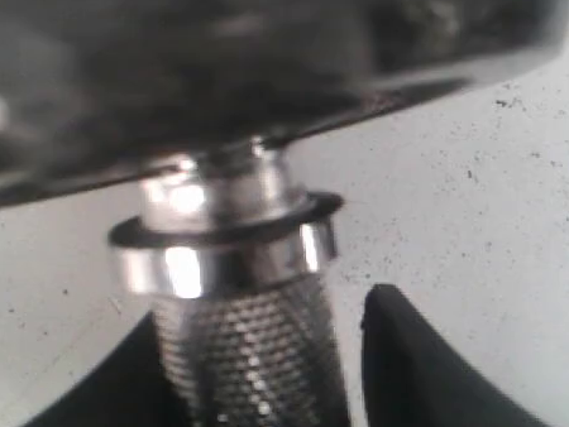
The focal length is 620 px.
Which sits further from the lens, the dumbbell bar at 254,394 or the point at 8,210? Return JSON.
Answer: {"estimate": "point at 8,210"}
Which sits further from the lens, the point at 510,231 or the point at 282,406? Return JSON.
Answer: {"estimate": "point at 510,231"}
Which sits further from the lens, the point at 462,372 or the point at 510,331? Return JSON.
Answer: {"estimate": "point at 510,331"}
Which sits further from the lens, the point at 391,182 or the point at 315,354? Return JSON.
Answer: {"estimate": "point at 391,182"}
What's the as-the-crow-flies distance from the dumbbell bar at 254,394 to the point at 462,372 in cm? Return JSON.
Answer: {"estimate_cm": 2.9}
